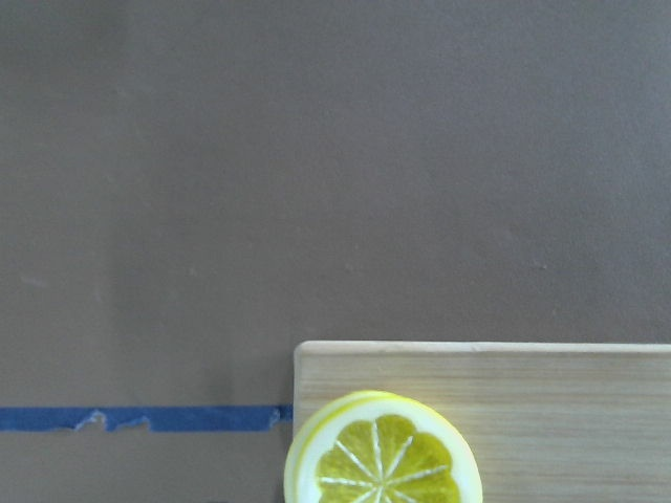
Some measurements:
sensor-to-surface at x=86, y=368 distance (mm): 206
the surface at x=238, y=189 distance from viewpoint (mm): 209
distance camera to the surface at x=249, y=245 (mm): 205
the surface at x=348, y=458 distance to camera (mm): 157
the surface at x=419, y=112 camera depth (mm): 204
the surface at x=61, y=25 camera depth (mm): 227
